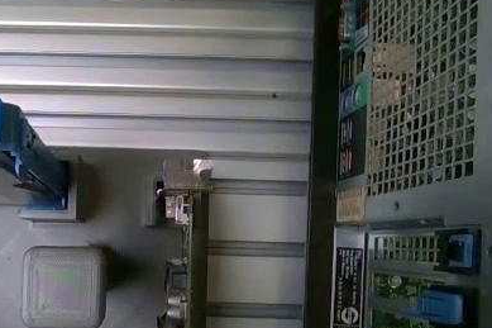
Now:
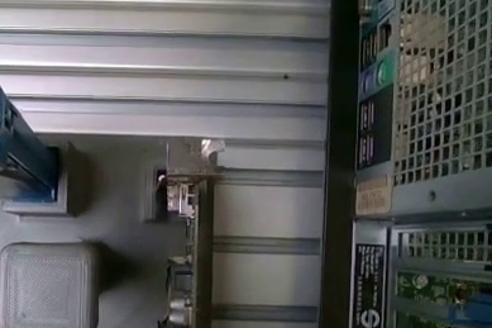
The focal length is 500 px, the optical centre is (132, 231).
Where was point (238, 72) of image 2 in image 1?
[231, 91]
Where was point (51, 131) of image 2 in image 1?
[62, 144]
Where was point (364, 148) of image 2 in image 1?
[344, 161]
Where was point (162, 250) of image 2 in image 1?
[161, 252]
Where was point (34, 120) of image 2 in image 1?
[47, 135]
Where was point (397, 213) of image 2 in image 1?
[370, 220]
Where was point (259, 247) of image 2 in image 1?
[250, 250]
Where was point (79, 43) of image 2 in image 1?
[86, 65]
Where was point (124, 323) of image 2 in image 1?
[127, 319]
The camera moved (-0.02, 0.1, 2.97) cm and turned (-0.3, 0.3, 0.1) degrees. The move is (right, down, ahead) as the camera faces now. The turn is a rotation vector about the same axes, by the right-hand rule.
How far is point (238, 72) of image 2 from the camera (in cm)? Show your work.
Same point in image 1: (231, 91)
Lens distortion: small
Corrected for the turn = (231, 91) rotated by (0.3, -0.3, -0.1) degrees = (228, 88)
Shift in y = 88 − 72 = 16 px
Pixels from centre = 88 − 231 = -143 px
Depth = (focal length × move down − pixels from centre × move ahead) ÷ shift = (500 × 0.1 − (-143) × 2.97) ÷ 16 = (50 − (-424.71)) ÷ 16 = 474.71 ÷ 16 = 29.7 cm
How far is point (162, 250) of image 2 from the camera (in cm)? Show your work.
Same point in image 1: (161, 252)
Lens distortion: small
Corrected for the turn = (161, 252) rotated by (0.3, -0.3, -0.1) degrees = (158, 249)
Shift in x = 158 − 162 = -4 px, too small to triangulate
Estimated depth ≈ 28.8 cm
